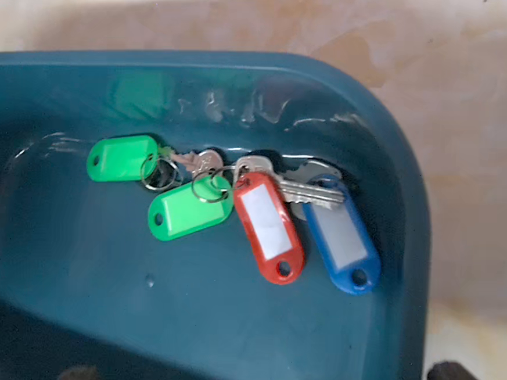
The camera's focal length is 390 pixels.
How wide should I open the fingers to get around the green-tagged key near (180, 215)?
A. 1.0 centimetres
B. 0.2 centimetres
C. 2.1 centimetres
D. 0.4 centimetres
C
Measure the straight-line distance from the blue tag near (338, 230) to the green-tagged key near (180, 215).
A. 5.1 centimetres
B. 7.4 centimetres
B
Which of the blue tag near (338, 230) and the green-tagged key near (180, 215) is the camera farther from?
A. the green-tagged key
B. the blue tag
A
